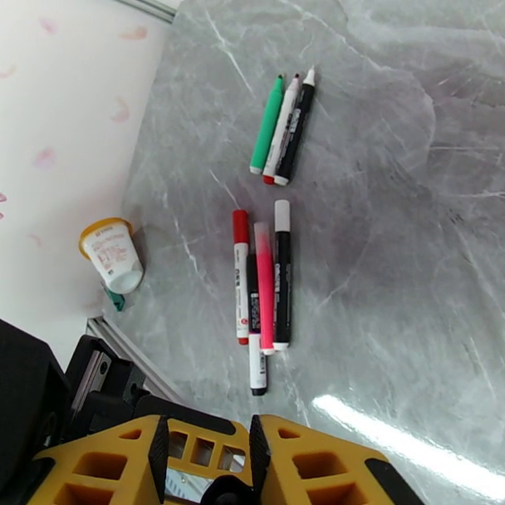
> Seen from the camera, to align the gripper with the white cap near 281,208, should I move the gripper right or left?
Right
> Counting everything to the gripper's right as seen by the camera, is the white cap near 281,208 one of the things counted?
Yes
